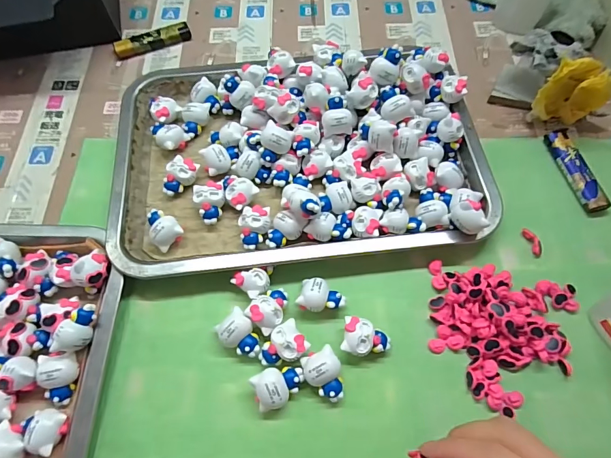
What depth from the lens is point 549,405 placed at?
0.870 feet

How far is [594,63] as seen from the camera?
0.315 metres

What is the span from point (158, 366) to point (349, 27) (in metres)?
0.385

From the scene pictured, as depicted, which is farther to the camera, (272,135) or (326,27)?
(326,27)

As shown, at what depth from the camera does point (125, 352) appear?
28.8 centimetres

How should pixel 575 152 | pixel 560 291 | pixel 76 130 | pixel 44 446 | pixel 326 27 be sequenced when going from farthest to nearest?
pixel 326 27, pixel 76 130, pixel 575 152, pixel 560 291, pixel 44 446

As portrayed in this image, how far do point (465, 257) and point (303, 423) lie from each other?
174 mm

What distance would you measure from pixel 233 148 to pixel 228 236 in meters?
0.081

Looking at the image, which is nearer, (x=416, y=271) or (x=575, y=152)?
(x=416, y=271)

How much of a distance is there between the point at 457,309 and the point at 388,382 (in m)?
0.071

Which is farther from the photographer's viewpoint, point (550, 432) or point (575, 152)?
point (575, 152)

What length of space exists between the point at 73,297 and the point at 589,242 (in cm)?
40.4

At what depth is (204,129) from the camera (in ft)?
1.206

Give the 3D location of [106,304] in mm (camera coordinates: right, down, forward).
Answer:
(-144, 55, 284)

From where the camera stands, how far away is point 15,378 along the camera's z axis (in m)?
0.258

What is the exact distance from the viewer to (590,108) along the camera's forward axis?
0.339 metres

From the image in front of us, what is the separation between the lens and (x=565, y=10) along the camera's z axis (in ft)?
1.314

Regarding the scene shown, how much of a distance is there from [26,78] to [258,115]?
0.845 feet

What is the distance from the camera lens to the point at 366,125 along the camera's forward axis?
329mm

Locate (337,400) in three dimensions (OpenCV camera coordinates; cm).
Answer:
(2.2, 11.7, 26.8)

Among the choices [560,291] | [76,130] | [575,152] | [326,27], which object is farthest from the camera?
[326,27]

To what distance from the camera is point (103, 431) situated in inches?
10.42

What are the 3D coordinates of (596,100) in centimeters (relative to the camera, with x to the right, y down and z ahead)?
(24.4, -10.8, 33.0)
